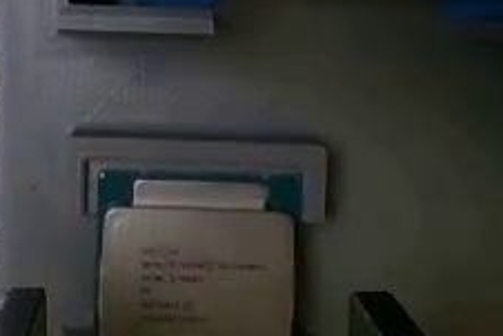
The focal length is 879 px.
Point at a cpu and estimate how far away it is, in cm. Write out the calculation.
Position in the image: (192, 290)
Endpoints: (97, 287), (296, 294)
Apparent span = √((296 - 97)² + (294 - 287)²) = 199 px
Physical span ≈ 4.2 cm
Depth = focal length · physical span / apparent span = 879 · 4.2 / 199 = 18.6 cm
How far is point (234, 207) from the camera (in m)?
0.187
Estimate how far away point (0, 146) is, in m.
0.200
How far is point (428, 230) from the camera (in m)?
0.199
